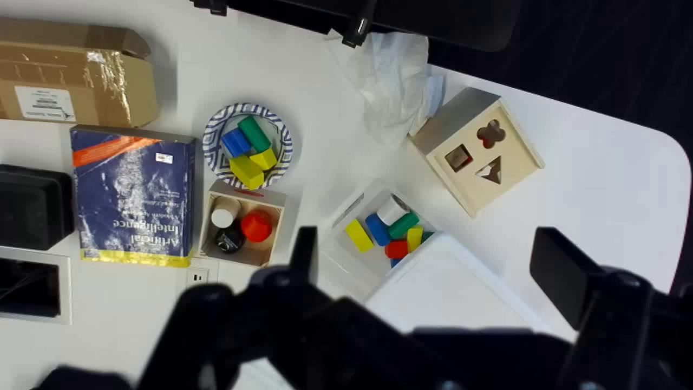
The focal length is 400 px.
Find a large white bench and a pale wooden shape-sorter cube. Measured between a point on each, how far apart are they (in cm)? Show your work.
Large white bench: pixel (606, 157), depth ≈ 77.1 cm
Pale wooden shape-sorter cube: pixel (477, 152), depth ≈ 62.3 cm
Difference across the image ≈ 29.8 cm
Depth difference = 77.1 - 62.3 = 14.8 cm
Distance = √(difference across the image² + depth difference²) = √(29.8² + 14.8²) = 33.3 cm
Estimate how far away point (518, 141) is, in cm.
62.2
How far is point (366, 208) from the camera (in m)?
0.761
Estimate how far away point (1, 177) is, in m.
0.634
